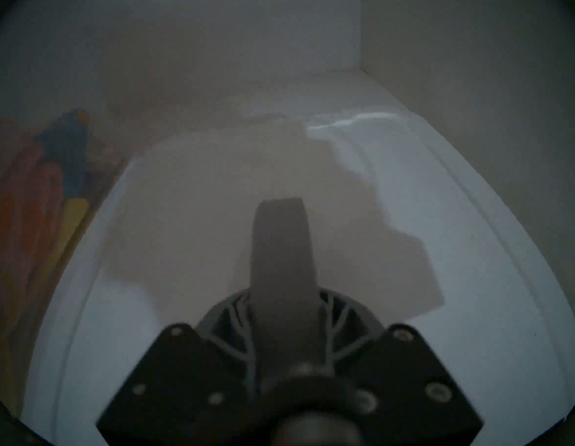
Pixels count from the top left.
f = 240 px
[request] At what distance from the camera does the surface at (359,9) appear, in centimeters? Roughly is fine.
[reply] It's 33 cm away.
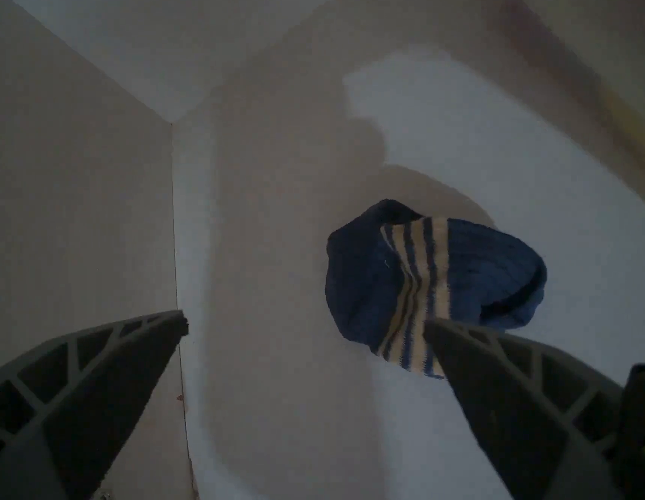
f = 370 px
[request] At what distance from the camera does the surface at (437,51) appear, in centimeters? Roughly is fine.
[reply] It's 31 cm away.
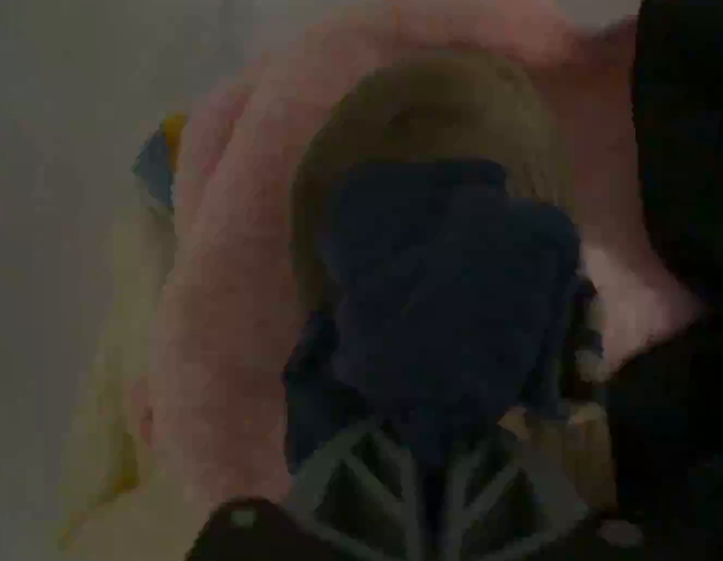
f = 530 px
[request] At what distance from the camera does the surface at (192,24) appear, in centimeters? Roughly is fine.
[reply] It's 37 cm away.
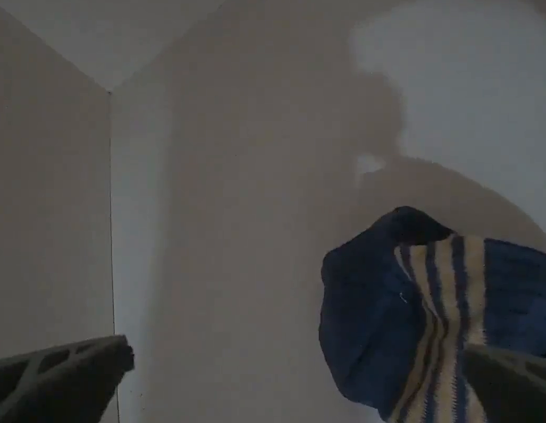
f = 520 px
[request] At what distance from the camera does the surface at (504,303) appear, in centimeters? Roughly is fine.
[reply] It's 18 cm away.
